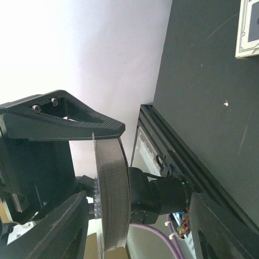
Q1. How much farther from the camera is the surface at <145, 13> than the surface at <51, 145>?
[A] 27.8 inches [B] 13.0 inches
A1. [B] 13.0 inches

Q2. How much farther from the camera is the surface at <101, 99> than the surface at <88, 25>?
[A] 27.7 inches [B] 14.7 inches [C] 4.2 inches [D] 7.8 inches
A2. [C] 4.2 inches

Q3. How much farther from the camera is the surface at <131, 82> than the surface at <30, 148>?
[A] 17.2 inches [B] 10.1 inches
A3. [A] 17.2 inches

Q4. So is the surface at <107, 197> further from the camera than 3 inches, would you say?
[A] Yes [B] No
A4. [A] Yes

